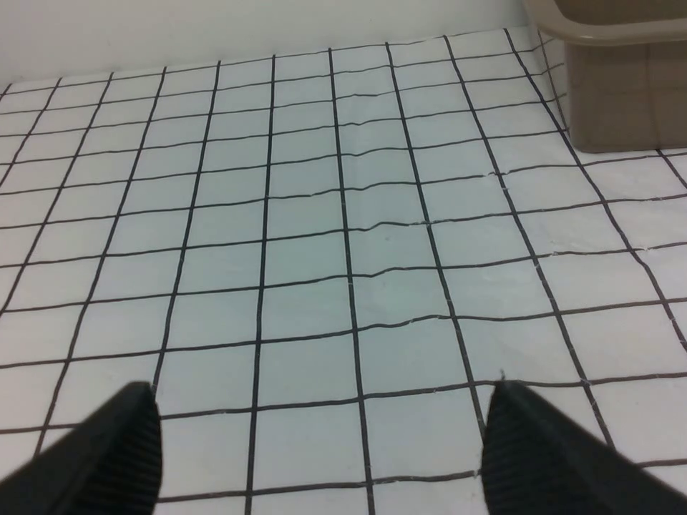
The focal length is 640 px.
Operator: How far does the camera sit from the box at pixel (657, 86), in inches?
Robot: 14.2 inches
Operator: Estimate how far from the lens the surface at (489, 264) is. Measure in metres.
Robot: 0.339 metres
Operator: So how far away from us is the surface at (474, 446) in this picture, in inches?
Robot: 10.3 inches
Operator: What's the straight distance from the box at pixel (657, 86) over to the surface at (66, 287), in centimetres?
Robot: 34.0 centimetres
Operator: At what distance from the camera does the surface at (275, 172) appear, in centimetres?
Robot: 41.8 centimetres
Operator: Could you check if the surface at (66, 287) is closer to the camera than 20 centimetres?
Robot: no
